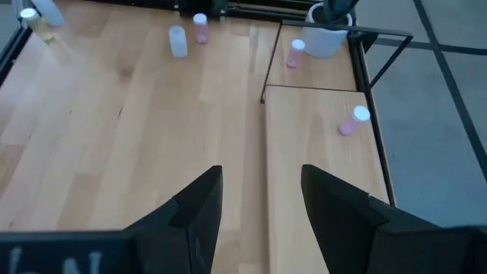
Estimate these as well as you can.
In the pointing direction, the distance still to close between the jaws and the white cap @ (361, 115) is 27.4 cm.
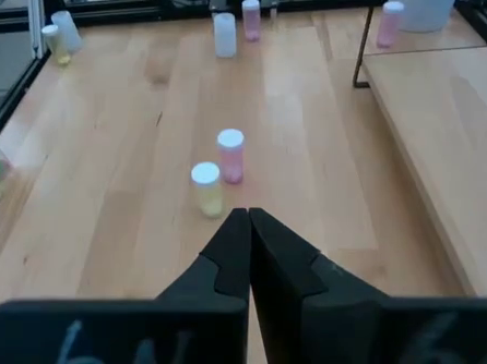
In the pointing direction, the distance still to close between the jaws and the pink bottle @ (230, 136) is 25.1 cm.
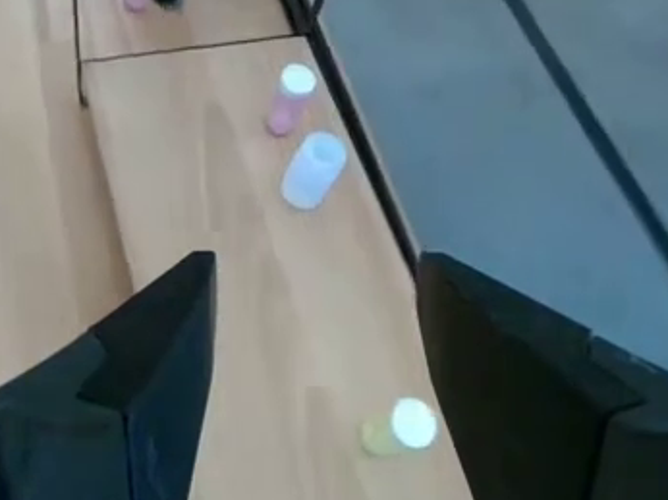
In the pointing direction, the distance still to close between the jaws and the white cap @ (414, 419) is 18.1 cm.
